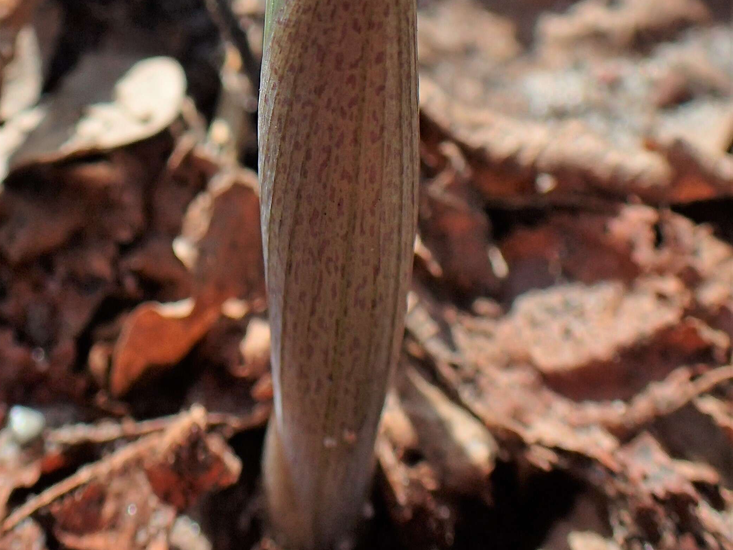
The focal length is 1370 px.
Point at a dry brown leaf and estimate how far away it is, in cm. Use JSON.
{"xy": [204, 278], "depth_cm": 12.2}
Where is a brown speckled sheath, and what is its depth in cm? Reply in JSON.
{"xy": [335, 219], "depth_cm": 8.8}
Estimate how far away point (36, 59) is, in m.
0.138
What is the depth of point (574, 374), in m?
0.119
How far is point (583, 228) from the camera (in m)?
0.130
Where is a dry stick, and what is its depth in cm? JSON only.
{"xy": [108, 466], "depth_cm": 11.1}
